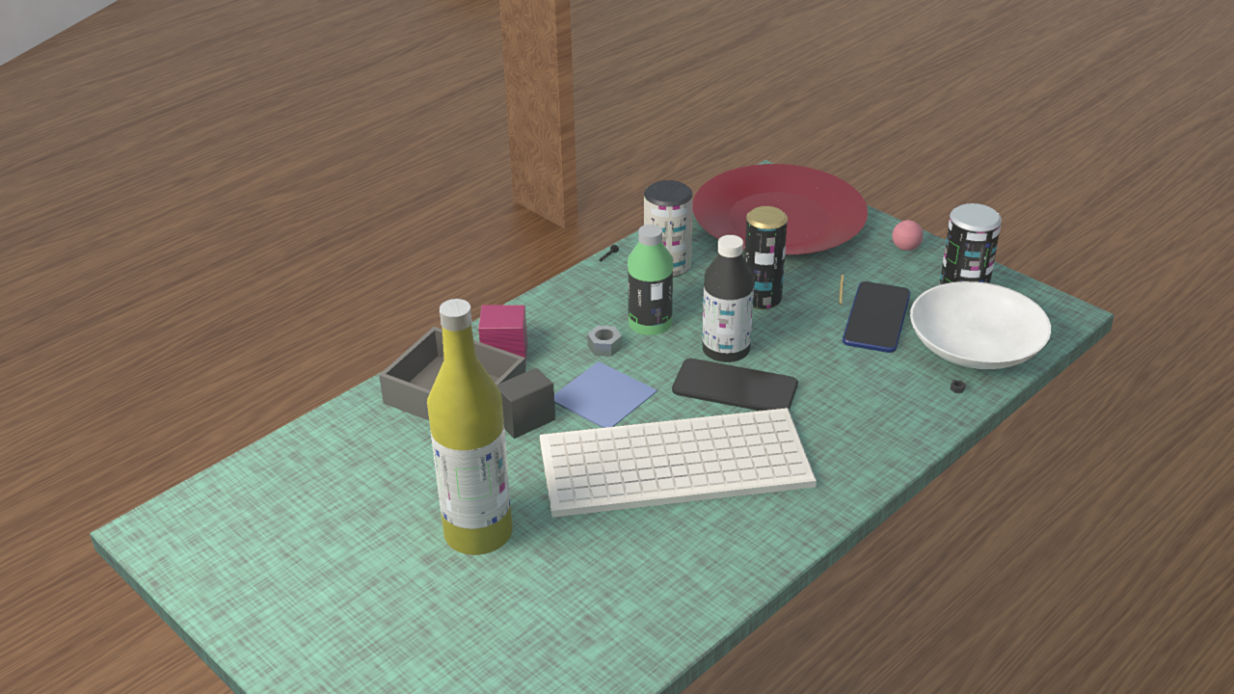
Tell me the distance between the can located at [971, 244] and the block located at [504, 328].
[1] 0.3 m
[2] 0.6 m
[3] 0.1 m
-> 2
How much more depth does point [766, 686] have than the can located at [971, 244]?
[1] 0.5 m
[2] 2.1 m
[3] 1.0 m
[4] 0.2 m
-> 1
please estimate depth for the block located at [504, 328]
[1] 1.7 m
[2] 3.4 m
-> 1
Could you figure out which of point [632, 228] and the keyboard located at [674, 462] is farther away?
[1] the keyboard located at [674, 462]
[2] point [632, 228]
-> 2
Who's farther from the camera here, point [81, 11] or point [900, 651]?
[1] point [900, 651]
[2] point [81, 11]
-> 2
